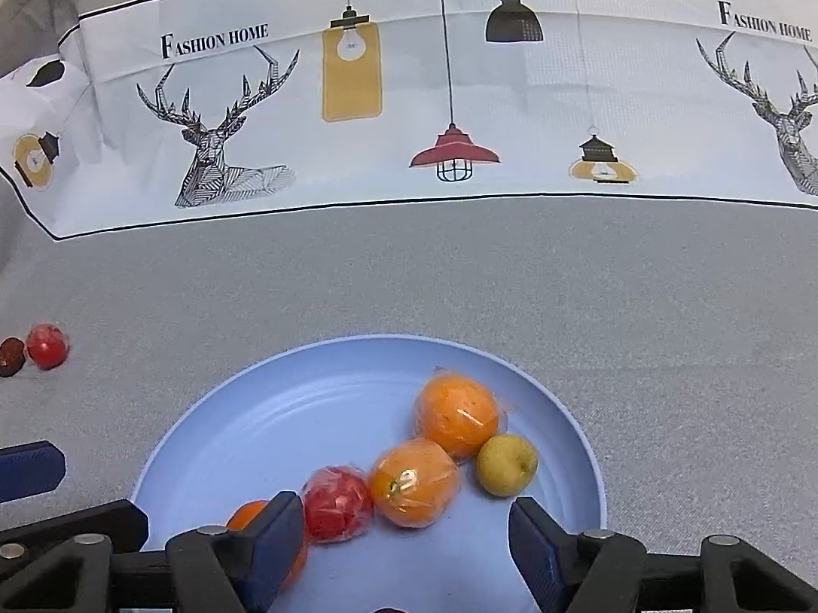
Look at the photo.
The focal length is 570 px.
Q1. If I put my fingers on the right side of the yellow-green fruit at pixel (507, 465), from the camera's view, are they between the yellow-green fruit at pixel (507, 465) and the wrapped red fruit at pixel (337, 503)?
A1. no

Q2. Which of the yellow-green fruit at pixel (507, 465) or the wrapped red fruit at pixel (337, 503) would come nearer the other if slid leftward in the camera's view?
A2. the yellow-green fruit

